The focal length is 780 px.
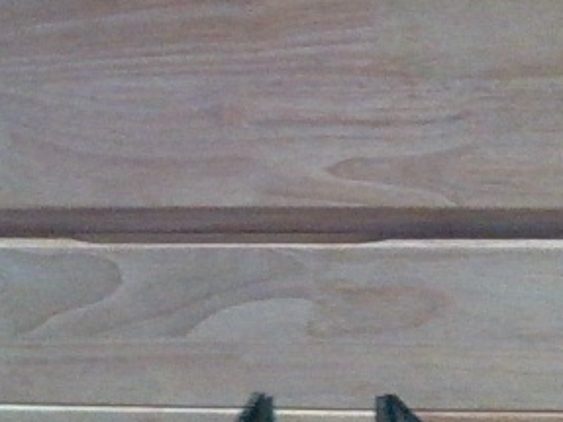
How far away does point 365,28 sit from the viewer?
38.9cm

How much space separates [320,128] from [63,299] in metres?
0.197

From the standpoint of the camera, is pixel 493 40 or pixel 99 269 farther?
pixel 99 269

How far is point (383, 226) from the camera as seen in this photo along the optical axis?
458 millimetres

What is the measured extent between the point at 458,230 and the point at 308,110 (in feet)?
0.385

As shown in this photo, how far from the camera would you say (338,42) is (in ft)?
1.290

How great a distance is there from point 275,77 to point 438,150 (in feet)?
0.312

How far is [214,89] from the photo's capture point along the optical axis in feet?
1.336

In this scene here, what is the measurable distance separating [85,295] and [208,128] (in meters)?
0.141

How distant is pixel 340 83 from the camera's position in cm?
40.4

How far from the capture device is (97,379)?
1.692 ft

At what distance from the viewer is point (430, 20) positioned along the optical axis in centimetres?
38.6

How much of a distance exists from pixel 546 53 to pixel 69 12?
23.7cm

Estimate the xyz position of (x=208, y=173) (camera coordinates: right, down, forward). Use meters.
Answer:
(-0.040, -0.020, 0.433)

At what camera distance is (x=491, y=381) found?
0.501 m

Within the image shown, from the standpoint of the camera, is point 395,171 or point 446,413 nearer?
point 395,171

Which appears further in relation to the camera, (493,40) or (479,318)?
(479,318)

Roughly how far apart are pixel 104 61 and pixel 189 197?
88mm

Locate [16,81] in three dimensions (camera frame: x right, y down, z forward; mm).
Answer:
(-140, -68, 411)

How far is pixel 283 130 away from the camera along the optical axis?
41.8cm

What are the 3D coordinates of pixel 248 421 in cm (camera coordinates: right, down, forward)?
(-0.4, 2.4, 8.9)
